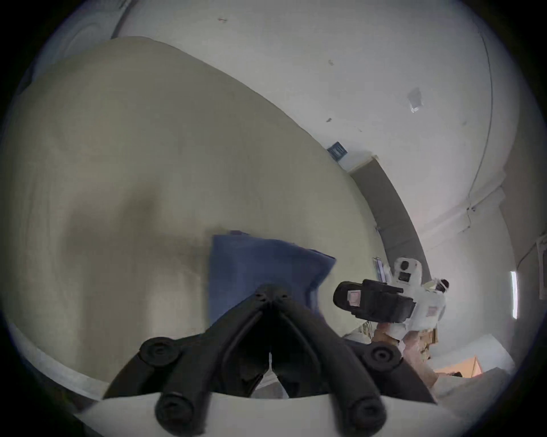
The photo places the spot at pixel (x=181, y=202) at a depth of 0.201 m.
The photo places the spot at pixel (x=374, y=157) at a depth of 1.260 m.
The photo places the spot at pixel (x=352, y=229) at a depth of 0.687 m.
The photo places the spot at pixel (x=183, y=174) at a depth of 0.220 m.
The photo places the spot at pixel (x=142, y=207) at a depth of 0.157 m.
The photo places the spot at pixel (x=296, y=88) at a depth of 0.792 m.
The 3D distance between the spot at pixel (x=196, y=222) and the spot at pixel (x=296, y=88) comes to 1.040 m.
